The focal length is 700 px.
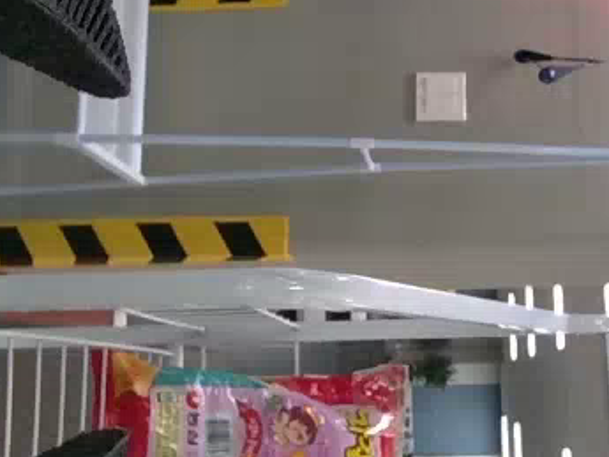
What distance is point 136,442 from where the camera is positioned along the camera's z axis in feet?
1.40

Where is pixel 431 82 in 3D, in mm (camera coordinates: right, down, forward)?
(302, -347, 1637)

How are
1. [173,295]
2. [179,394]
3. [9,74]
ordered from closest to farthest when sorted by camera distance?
[173,295], [179,394], [9,74]

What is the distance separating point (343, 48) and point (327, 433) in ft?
4.47

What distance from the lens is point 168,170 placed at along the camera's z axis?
1.67m

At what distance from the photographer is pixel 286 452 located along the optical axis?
1.493ft

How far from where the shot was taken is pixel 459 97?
161.6cm

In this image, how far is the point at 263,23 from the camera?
1.76 metres

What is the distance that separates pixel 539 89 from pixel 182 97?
2.797 ft

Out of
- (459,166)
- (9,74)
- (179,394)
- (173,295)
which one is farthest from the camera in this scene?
(9,74)

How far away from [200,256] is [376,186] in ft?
1.44

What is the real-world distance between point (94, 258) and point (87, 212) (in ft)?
0.40

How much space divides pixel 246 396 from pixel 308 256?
3.786ft

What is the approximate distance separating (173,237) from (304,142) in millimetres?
475

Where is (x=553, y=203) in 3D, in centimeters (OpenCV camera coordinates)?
(56.2, -5.7, 151.8)

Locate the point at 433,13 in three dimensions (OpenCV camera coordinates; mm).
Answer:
(315, -525, 1688)

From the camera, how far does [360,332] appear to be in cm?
54.4

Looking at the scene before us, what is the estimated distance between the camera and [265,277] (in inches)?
12.00

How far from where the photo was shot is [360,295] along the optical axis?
32.0 centimetres

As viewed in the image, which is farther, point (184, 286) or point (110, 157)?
point (110, 157)

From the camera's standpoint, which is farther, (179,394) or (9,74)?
(9,74)

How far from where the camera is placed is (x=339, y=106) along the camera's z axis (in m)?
1.67

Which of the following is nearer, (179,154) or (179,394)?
(179,394)
